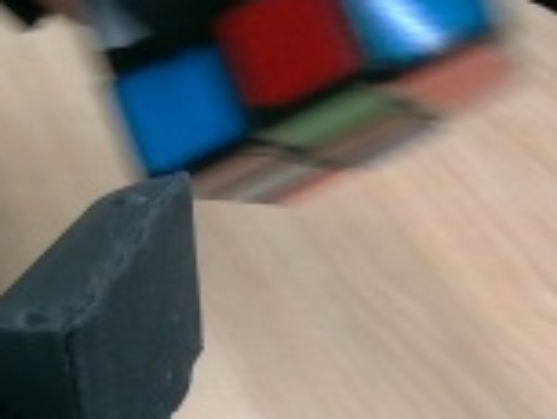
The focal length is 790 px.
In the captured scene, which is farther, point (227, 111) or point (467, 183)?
point (467, 183)

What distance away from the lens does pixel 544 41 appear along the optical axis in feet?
1.842

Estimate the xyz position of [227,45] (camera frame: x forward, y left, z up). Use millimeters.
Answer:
(109, 7, 22)

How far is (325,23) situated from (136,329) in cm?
4.7

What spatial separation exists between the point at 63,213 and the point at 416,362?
0.129 meters

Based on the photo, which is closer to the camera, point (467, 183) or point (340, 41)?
point (340, 41)

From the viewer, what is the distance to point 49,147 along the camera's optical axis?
12.35 inches

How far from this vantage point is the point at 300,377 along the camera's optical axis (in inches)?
9.33

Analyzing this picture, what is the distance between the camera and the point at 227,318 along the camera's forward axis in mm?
252

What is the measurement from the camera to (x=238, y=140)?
11.1 cm

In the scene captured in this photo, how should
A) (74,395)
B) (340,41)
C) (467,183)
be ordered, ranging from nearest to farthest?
(74,395) < (340,41) < (467,183)

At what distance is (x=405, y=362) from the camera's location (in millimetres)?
250

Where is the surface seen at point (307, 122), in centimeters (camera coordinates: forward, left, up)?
(10.9, -0.4, 1.2)

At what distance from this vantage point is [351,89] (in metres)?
0.105

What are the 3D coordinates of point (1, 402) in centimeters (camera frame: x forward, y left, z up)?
(7.2, 2.3, -1.7)

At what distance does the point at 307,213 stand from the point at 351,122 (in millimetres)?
194

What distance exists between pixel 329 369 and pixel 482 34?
0.158m

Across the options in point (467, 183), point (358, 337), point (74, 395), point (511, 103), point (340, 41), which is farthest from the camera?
point (511, 103)

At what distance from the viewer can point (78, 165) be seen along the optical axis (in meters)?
0.307

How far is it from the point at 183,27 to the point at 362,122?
0.097 ft

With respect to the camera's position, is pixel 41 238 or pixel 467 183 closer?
pixel 41 238

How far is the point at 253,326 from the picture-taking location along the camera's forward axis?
25.1 centimetres

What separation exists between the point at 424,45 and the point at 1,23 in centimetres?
33.0
